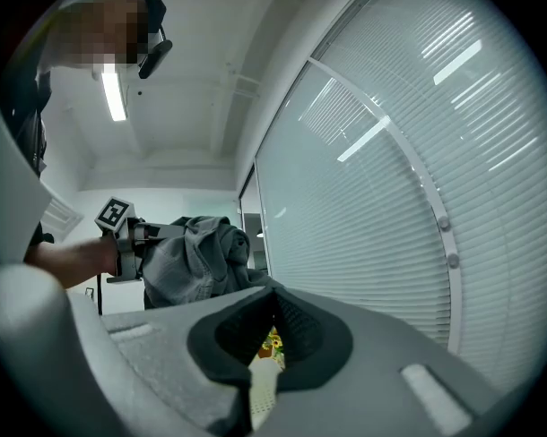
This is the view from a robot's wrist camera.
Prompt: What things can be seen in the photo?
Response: Gripper jaws, grey cloth, a person, a marker cube, glass panels, blinds, ceiling lights

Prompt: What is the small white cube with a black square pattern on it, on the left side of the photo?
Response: It looks like a marker cube with a printed black-and-white tag, attached to a gripper.

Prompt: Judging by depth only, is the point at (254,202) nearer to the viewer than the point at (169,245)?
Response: no

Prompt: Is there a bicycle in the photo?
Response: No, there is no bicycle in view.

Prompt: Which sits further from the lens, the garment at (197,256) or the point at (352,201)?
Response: the point at (352,201)

